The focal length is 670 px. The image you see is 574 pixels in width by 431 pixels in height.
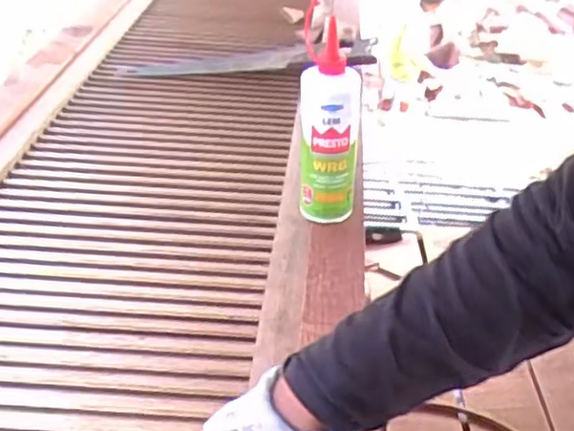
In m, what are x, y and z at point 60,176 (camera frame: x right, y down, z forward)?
(-0.317, -0.055, 0.959)

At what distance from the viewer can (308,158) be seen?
2.527ft

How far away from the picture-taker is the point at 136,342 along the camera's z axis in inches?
27.01

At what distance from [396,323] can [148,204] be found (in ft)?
1.708

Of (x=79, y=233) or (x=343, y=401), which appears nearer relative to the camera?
(x=343, y=401)

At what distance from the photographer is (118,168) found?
979 mm

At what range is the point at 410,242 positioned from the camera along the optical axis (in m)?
2.163

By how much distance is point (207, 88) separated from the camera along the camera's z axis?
1217mm

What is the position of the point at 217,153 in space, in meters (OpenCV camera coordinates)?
(-0.108, -0.097, 1.051)

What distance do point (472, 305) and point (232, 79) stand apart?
2.886ft

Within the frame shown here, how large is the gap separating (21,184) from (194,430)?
0.479m

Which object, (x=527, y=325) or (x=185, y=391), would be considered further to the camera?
(x=185, y=391)

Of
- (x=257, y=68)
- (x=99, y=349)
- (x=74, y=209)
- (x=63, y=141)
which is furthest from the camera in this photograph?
(x=257, y=68)

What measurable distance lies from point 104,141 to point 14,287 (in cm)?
37.1

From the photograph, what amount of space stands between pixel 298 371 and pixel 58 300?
0.368 meters

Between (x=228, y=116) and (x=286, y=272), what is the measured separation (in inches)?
18.61

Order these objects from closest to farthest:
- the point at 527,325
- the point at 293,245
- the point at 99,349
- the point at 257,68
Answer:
1. the point at 527,325
2. the point at 99,349
3. the point at 293,245
4. the point at 257,68

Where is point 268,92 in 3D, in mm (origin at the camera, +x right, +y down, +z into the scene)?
(-32, -219, 1190)

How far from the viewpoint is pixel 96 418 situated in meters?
0.612

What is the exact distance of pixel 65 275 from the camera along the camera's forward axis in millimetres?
774

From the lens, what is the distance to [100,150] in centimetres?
104.1

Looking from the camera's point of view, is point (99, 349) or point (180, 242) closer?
point (99, 349)

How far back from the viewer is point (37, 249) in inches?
31.78
